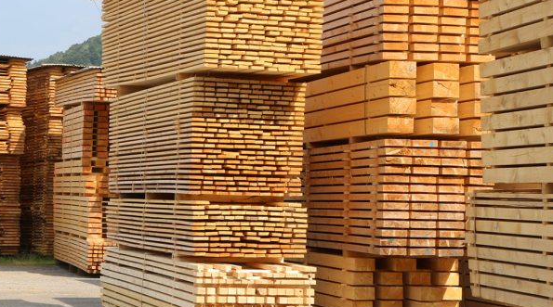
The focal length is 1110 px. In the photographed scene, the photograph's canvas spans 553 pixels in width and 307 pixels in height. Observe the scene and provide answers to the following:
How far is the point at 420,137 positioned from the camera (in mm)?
11838

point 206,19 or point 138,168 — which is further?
point 138,168

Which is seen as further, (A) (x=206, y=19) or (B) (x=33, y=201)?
(B) (x=33, y=201)

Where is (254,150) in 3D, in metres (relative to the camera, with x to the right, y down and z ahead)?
(-0.23, -0.03, 11.59)

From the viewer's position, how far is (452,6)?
12.0 m

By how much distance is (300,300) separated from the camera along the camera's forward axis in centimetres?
1123

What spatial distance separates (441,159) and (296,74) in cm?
176

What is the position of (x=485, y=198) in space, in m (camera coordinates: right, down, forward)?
(1.63, 0.35, 8.65)

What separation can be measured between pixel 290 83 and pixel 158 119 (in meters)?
1.69

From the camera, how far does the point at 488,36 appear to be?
8.74 meters

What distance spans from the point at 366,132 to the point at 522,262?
4003 mm

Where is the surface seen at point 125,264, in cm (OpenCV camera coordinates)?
(-188, 139, 1378)

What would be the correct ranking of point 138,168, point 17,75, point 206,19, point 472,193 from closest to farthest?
point 472,193
point 206,19
point 138,168
point 17,75

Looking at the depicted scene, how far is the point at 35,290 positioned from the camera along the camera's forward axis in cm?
1853

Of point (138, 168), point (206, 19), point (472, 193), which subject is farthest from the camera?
point (138, 168)

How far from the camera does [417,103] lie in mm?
11794

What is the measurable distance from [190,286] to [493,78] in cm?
415

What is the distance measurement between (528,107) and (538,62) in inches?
13.5

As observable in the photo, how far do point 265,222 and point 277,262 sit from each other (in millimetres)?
512

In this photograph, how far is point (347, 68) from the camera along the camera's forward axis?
12870mm

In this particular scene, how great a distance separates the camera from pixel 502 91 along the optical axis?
27.7 feet

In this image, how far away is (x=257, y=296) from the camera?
11.1 metres

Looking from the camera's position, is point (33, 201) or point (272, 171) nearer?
point (272, 171)
